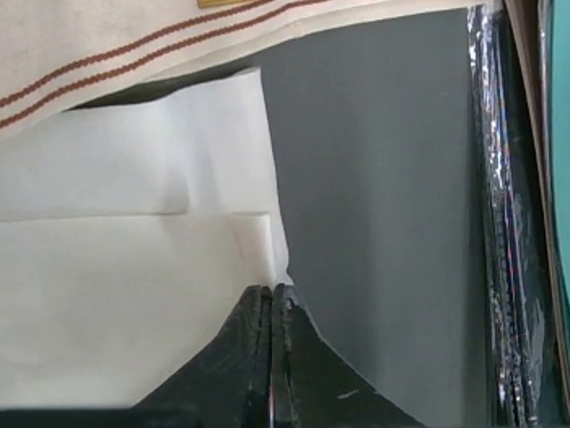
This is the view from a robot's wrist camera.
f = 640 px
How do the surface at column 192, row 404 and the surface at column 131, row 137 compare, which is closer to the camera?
That would be the surface at column 192, row 404.
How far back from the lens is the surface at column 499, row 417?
About 30 cm from the camera.
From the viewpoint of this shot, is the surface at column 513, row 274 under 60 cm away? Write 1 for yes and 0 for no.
1
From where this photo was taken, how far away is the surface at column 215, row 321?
It's about 17 cm away.
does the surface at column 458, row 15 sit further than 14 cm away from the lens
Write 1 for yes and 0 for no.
1
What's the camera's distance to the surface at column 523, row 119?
About 24 cm.
